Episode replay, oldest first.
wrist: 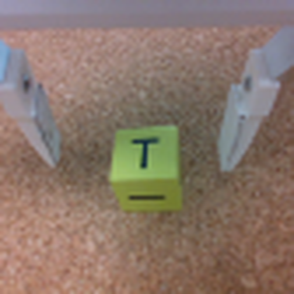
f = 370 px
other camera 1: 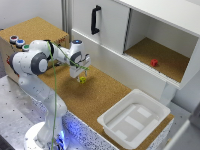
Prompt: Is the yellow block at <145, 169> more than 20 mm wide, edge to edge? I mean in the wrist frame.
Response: Yes.

